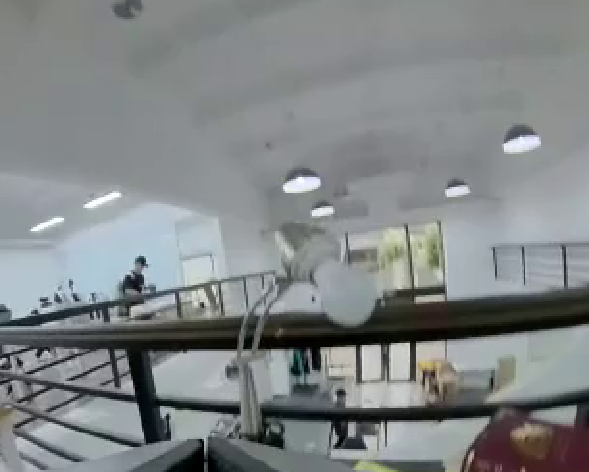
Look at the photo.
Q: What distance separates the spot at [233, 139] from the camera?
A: 464.7 centimeters
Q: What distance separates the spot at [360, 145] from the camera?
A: 534.6 centimeters
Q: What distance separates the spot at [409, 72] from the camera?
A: 381.3 centimeters
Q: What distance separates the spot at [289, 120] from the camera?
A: 446.1 centimeters
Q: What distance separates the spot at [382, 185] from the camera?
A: 604.7 centimeters
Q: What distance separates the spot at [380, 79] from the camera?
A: 392.1 centimeters
